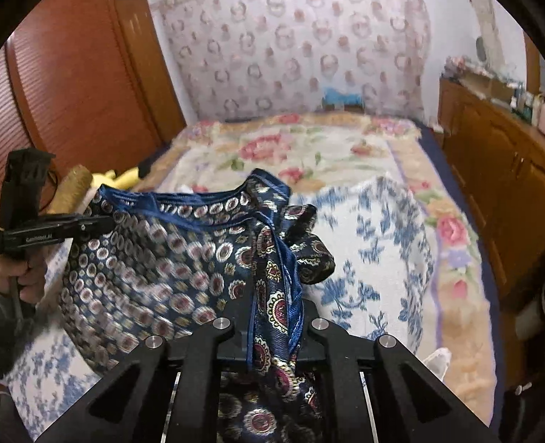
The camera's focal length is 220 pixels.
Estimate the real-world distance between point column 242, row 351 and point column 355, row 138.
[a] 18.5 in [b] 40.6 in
[b] 40.6 in
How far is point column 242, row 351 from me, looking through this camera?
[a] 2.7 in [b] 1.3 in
[a] 2.7 in
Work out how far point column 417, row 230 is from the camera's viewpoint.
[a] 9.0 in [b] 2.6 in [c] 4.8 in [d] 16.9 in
[d] 16.9 in
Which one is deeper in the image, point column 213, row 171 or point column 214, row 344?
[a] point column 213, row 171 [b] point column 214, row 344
[a] point column 213, row 171
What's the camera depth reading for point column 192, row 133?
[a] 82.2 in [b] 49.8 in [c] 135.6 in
[b] 49.8 in
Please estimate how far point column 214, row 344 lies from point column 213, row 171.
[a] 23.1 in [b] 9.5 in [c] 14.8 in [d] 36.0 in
[d] 36.0 in
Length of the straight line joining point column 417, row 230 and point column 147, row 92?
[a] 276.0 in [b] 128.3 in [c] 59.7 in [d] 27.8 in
[c] 59.7 in
